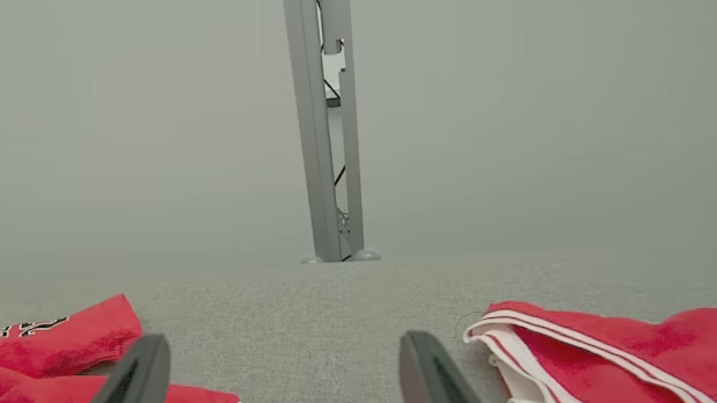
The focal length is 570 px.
**Question:** In this picture, how far from the camera is the point at (238, 222)? (Unit: m)
**Answer:** 0.742 meters

**Question:** When you look at this picture and think about how far things are from the camera, which would you say is nearer, the point at (586, 334) or the point at (265, 292)?
**Answer:** the point at (586, 334)

**Question:** Would you say the point at (411, 254) lies more than 0.4 meters from where the camera is?
**Answer:** yes

**Question:** camera to the point at (239, 109) distance pls
(Unit: m)
**Answer:** 0.691 meters

**Question:** Estimate how far from the lens the point at (447, 191) is. (Unit: m)
**Answer:** 0.740 meters

